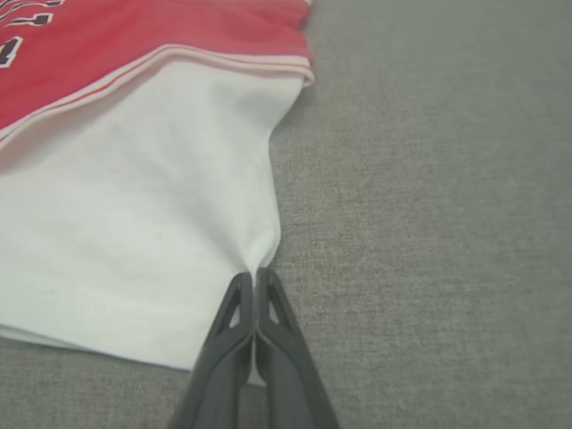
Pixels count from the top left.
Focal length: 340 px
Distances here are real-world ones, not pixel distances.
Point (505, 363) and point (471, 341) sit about 0.3 inches from each other.
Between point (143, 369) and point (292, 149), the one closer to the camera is point (143, 369).
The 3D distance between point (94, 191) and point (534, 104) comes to 6.5 inches.
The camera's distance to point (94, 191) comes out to 4.6 inches.
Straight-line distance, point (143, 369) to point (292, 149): 3.5 inches.
